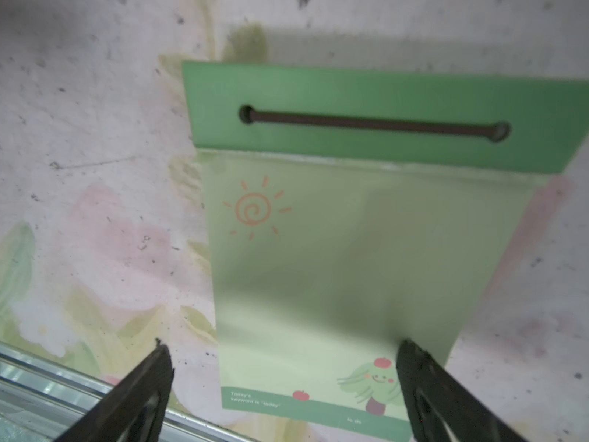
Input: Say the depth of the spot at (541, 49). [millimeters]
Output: 65 mm.
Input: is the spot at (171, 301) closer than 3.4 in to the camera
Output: Nope.
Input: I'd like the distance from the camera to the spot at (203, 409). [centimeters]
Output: 15.8 cm.
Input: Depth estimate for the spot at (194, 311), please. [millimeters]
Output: 121 mm.
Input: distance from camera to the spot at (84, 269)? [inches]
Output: 4.7 in.
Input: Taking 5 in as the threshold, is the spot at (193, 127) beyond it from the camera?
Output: Nope.
